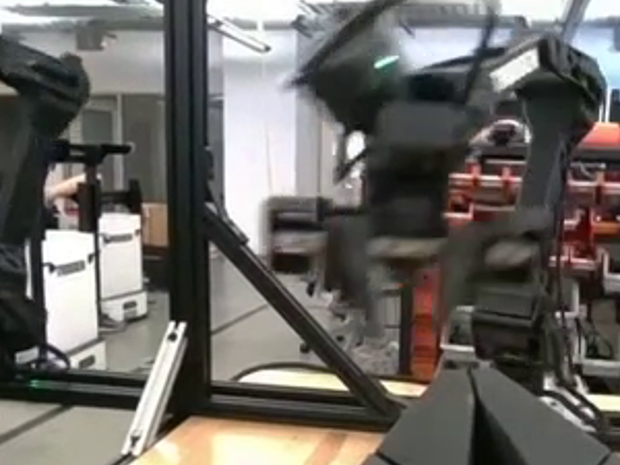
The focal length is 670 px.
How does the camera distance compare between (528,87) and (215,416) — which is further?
(215,416)

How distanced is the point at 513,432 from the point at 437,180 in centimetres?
36.6

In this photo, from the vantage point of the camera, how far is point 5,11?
4.842m

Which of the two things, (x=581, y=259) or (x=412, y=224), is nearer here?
(x=412, y=224)

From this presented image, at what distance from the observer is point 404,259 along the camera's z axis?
1.429ft

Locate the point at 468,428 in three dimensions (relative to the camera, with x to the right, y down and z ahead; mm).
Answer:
(19, 24, 78)

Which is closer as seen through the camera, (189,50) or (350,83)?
(350,83)

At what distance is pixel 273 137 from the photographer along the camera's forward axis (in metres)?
4.730

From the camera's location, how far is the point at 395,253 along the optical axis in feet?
1.418

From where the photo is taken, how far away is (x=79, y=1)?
4817mm

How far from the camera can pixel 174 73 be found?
0.733m

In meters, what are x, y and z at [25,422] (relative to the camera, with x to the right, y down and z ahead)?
(-1.198, 0.817, 2.967)

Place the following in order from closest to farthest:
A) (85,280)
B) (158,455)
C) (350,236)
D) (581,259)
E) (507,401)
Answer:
(507,401)
(350,236)
(158,455)
(581,259)
(85,280)

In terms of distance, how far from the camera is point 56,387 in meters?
0.812

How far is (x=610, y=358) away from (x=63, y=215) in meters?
2.810

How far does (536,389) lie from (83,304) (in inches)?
125.77

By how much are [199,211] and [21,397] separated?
324 millimetres

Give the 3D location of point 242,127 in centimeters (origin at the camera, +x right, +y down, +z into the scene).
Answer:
(-43.8, -71.3, 474.2)

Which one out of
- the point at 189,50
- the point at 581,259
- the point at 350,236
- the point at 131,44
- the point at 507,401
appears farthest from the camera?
the point at 131,44

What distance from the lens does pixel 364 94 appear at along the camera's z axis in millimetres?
452

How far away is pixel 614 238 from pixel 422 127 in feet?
6.237

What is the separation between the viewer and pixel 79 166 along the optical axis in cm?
362.8

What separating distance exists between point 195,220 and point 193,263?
4.7 cm
